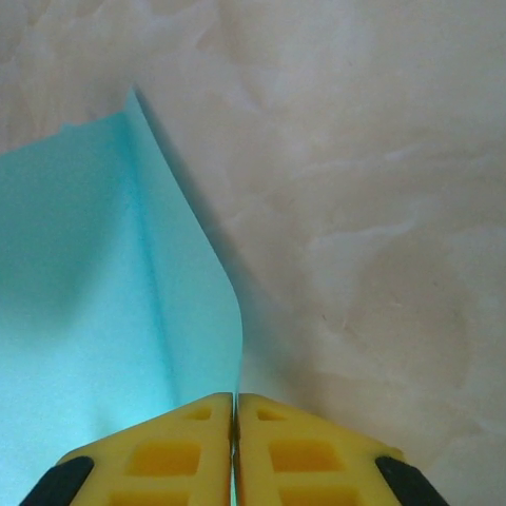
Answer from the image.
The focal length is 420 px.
Laterally, the thin teal paper sheet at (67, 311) lies away from the gripper tips by 0.05 m to the left.
Projected onto the approach axis, the distance from the fingertips to the thin teal paper sheet comes to 0.03 m.
